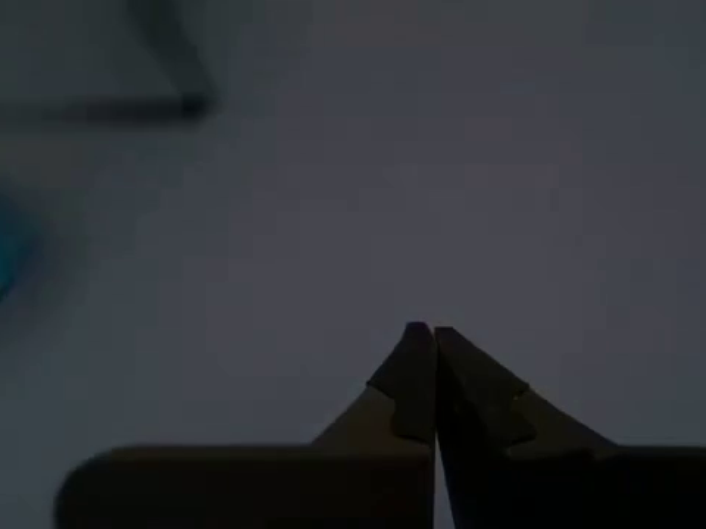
The point at <136, 222> sits 9.8 inches from the camera.
In camera coordinates, the point at <103, 135> has a depth of 10.8 inches.
A string stretched from the point at <25, 338> to the point at <136, 222> would measure 2.8 inches.
From the camera's viewpoint, the farther of the point at <524, 312> and the point at <622, 66> is the point at <622, 66>.
In the depth comparison of the point at <183, 66> and the point at <25, 338>, the closer one is the point at <25, 338>.
Seen from the camera, the point at <512, 362> lies at a depth of 7.7 inches.
A string stretched from the point at <183, 66> to the point at <512, 362> would measure 9.8 inches.
